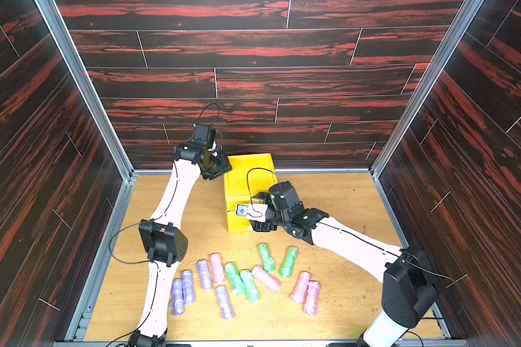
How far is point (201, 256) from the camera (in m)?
0.965
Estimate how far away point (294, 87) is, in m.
0.924
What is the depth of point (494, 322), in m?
0.685
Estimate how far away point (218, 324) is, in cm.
82.0
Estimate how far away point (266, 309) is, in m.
0.850
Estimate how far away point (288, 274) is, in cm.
89.8
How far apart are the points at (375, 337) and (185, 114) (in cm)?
93.4
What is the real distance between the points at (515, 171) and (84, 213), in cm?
126.6
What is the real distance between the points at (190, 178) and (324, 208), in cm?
67.1
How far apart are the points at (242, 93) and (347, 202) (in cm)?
63.2
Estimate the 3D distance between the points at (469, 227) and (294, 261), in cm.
52.3
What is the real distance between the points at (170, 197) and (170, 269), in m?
0.181
